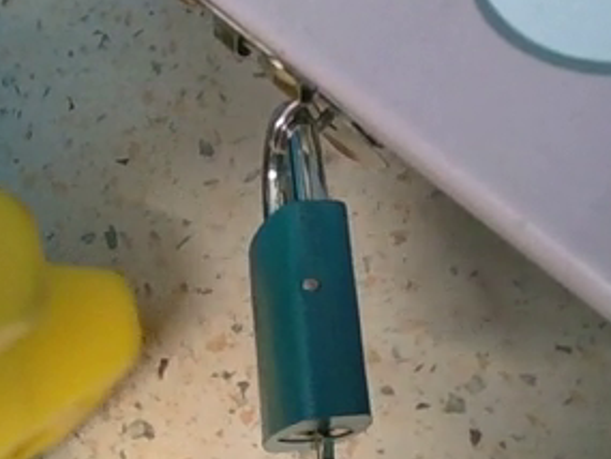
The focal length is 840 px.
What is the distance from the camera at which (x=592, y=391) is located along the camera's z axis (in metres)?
0.121

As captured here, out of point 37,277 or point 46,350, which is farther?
point 46,350

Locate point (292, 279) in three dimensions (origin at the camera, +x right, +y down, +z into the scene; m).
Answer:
(-0.001, 0.005, 0.090)

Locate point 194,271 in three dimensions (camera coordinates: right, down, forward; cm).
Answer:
(-2.1, 0.8, 15.8)

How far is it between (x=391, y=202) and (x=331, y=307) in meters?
0.057

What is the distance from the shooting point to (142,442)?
154 millimetres

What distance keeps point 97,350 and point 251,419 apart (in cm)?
2.9

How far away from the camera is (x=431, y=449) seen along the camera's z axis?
0.130m

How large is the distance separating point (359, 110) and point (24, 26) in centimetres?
15.3

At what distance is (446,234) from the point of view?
13.7cm

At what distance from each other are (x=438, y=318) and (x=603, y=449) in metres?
0.032

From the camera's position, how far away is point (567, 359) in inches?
4.88

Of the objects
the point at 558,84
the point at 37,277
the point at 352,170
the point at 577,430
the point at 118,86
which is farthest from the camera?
the point at 118,86

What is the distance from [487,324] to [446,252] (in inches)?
0.54

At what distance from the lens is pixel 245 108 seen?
161 mm

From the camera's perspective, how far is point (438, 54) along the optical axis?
2.40 inches

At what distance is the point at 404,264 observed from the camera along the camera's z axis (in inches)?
5.48

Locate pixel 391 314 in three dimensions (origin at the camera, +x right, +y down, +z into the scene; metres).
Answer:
(0.014, 0.014, 0.138)

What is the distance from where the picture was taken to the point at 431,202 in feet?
0.458

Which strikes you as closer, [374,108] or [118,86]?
[374,108]

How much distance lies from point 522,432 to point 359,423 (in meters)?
0.046

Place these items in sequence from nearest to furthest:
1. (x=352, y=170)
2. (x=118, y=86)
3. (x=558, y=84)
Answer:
(x=558, y=84)
(x=352, y=170)
(x=118, y=86)

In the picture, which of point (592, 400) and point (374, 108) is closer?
point (374, 108)
